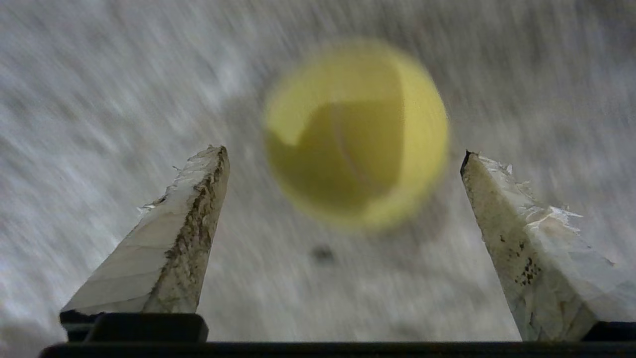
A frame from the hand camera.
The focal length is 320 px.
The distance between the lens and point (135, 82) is sixteen centimetres.
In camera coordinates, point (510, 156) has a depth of fifteen centimetres.
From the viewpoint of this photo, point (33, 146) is nineteen centimetres away.
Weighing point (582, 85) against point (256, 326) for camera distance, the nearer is point (582, 85).
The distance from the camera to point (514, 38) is thirteen centimetres.
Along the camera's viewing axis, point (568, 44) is twelve centimetres out.
